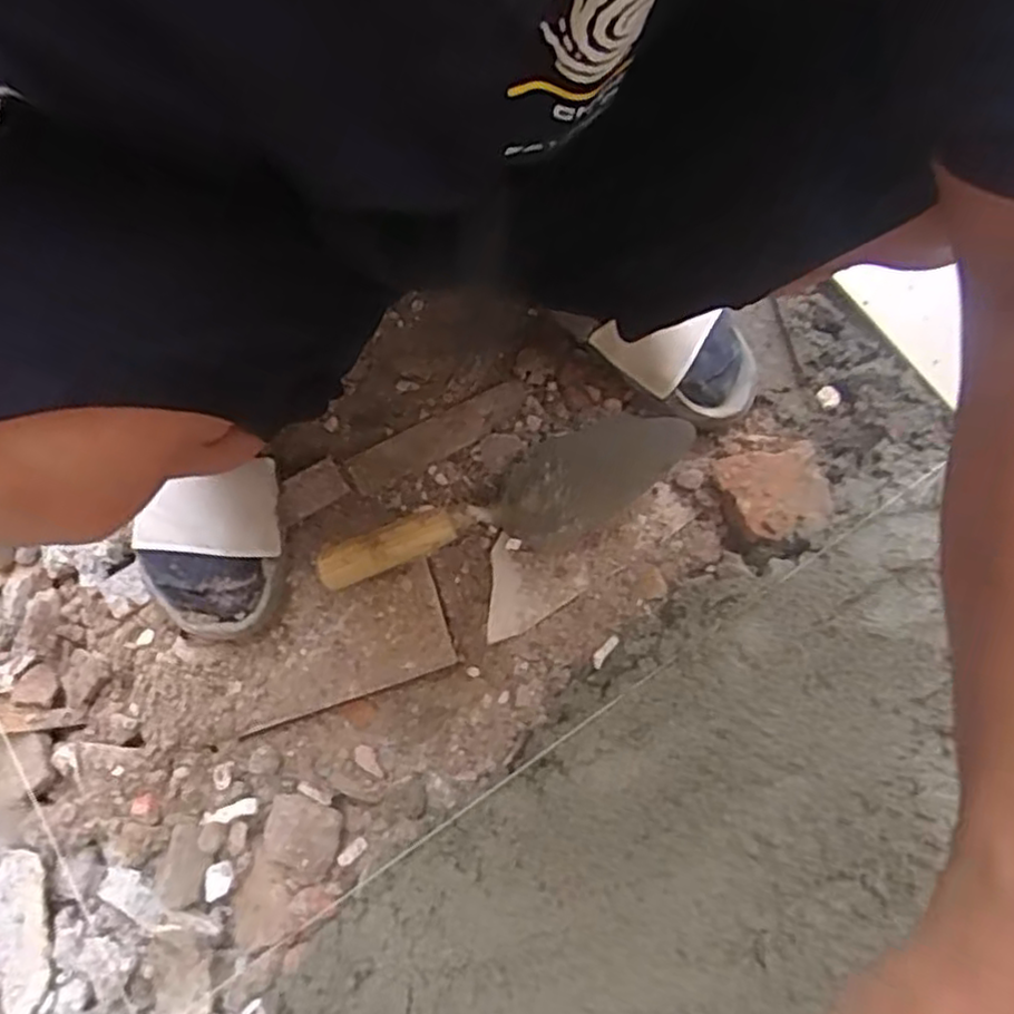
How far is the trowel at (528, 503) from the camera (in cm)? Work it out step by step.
Opposite edges: (334, 591), (680, 419)
Real span ≈ 30.1 cm
Span in pixels = sqrt((680 - 334)^2 + (591 - 419)^2) = 386 px
Focal length ≈ 770 px
Depth = focal length * real span / span in pixels = 770 * 30.1 / 386 = 60.0 cm
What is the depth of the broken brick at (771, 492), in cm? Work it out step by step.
Opposite edges: (711, 481), (828, 481)
Real span ≈ 9.4 cm
Span in pixels = 828 - 711 = 117 px
Depth = focal length * real span / span in pixels = 770 * 9.4 / 117 = 61.9 cm
